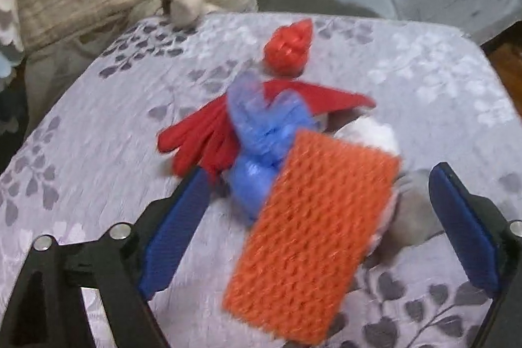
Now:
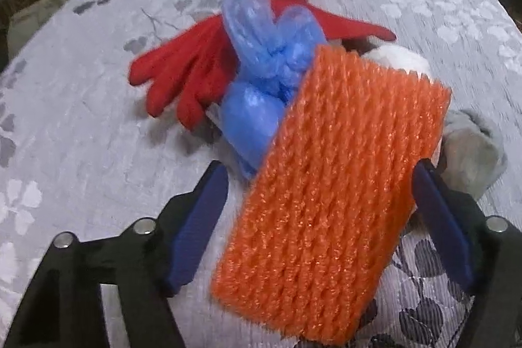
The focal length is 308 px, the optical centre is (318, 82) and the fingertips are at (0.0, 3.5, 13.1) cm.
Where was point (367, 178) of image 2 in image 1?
[332, 226]
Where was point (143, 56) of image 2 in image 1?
[168, 128]
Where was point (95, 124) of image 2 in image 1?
[129, 180]
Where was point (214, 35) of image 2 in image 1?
[223, 117]
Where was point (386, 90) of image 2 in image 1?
[347, 162]
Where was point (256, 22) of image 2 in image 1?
[253, 112]
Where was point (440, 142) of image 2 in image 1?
[394, 198]
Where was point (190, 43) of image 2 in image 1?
[206, 121]
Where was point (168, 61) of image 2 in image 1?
[189, 134]
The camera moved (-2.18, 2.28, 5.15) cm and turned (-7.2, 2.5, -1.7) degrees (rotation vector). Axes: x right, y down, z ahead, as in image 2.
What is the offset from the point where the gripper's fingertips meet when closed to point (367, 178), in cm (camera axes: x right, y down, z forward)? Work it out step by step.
Match in image 1: (332, 226)
Lens distortion: large, but it has little effect on this depth
Without the rotation = (332, 226) rotated by (7.2, -2.5, 1.7) degrees = (315, 181)
Parallax in x = 315 - 367 = -52 px
Pixels from centre = 315 - 318 = -3 px
Depth = (focal length * move right - pixels from centre * move ahead) / parallax = (308 * (-2.18) - (-3) * 5.15) / (-52) = (-671.44 - (-15.45)) / (-52) = -655.99 / (-52) = 12.6 cm
Right of the camera ~ 2.1 cm
Down from the camera ~ 4.1 cm
Offset = (right, down, depth) - fingertips = (2.1, 4.1, 12.6) - (0.0, 3.5, 13.1) = (2.1, 0.6, -0.5) cm
Between the fingers? maybe
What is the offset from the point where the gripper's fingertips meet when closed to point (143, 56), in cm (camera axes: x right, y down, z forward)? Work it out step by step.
Match in image 1: (168, 128)
Lens distortion: too large to triangulate
Estimated depth ~ 16.8 cm
Right of the camera ~ -10.9 cm
Down from the camera ~ -1.6 cm
Offset = (right, down, depth) - fingertips = (-10.9, -1.6, 16.8) - (0.0, 3.5, 13.1) = (-10.9, -5.1, 3.7) cm
Between the fingers? no
